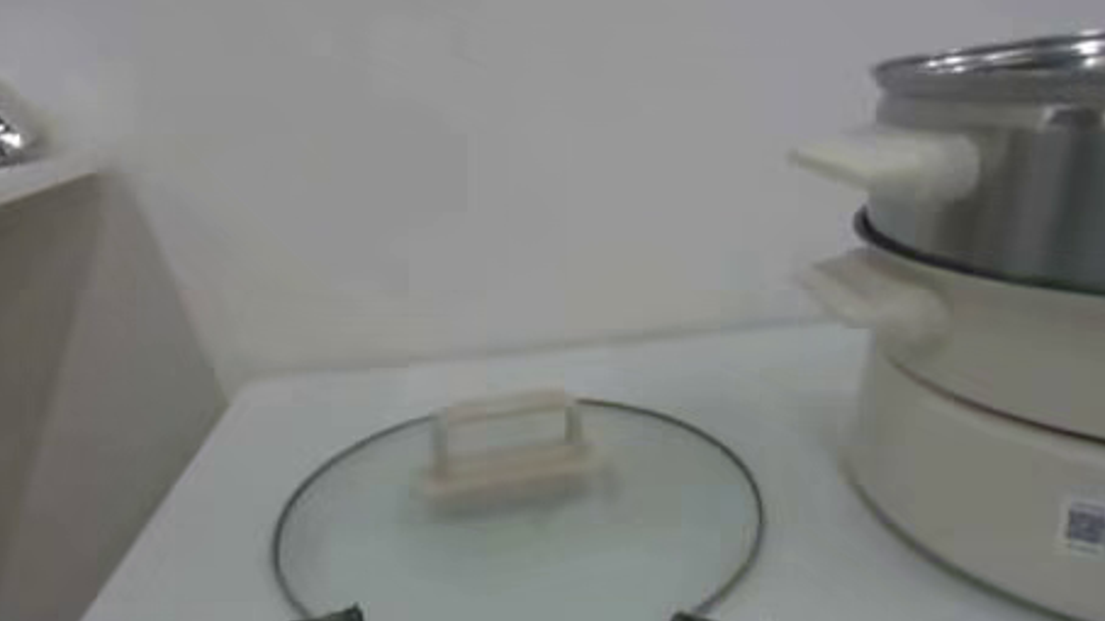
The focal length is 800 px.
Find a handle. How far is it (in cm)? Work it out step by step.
Location: (911, 166)
Opposite edges: (789, 154), (978, 172)
Span in pixels = √((978 - 789)² + (172 - 154)²) = 190 px
Physical span ≈ 7.8 cm
Depth = focal length · physical span / span in pixels = 800 · 7.8 / 190 = 32.8 cm
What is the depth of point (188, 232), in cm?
65.9
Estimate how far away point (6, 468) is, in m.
0.747
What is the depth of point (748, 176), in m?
0.637
